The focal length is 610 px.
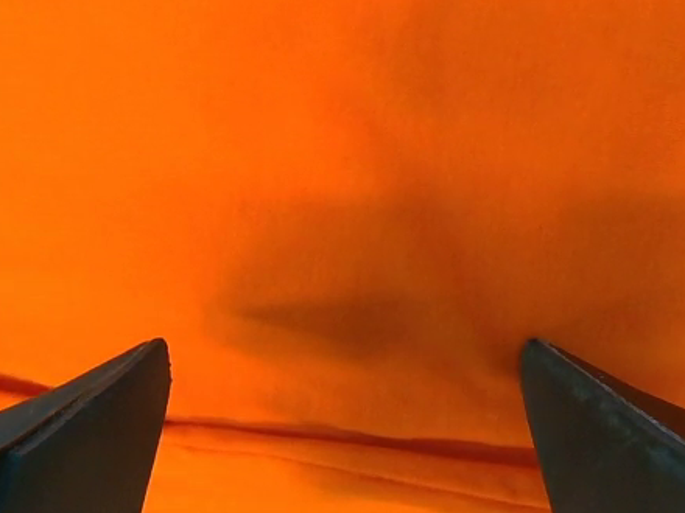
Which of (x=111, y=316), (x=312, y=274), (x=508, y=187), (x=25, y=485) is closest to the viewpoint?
(x=25, y=485)

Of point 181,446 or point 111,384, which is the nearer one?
point 111,384

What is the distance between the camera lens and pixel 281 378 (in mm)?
167

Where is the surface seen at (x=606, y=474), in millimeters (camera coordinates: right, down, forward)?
(44, 37, 100)

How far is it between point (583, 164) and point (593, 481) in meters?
0.063

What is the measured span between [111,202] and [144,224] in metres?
0.010

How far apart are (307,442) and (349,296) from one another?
49mm

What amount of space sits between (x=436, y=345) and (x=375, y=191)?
0.041m

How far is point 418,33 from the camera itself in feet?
0.417

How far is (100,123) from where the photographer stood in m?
0.155

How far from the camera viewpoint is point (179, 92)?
0.480ft

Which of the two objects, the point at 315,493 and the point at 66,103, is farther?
the point at 315,493

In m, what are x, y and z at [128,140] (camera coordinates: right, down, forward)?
(-0.054, -0.029, 0.155)

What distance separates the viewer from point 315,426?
0.170m

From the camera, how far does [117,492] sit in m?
0.115

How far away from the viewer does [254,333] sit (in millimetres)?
164

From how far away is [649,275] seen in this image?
130 mm

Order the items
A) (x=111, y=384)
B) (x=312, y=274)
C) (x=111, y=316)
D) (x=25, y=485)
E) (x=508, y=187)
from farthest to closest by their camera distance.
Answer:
1. (x=111, y=316)
2. (x=312, y=274)
3. (x=508, y=187)
4. (x=111, y=384)
5. (x=25, y=485)

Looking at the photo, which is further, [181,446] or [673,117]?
[181,446]

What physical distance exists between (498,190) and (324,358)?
0.205ft

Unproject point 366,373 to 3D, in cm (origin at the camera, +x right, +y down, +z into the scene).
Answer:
(0.6, 3.1, 15.9)

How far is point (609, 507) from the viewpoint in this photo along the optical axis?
0.098 meters

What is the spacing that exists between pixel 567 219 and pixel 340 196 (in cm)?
5.1
